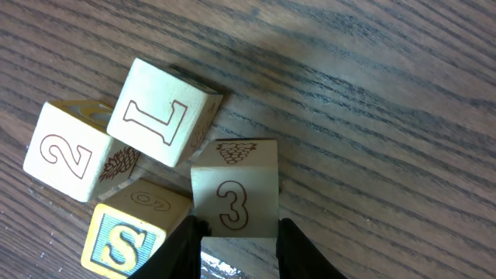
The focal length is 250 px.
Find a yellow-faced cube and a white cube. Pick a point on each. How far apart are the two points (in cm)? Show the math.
Yellow-faced cube: pixel (78, 159), depth ≈ 9.4 cm
White cube: pixel (235, 175), depth ≈ 8.3 cm
Offset across the image ≈ 6.0 cm
Depth offset = 9.4 - 8.3 = 1.1 cm
Total distance = sqrt(offset across the image^2 + depth offset^2) = sqrt(6.0^2 + 1.1^2) = 6.1 cm
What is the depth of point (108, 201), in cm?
9.9
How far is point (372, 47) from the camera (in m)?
0.11
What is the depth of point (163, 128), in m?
0.09
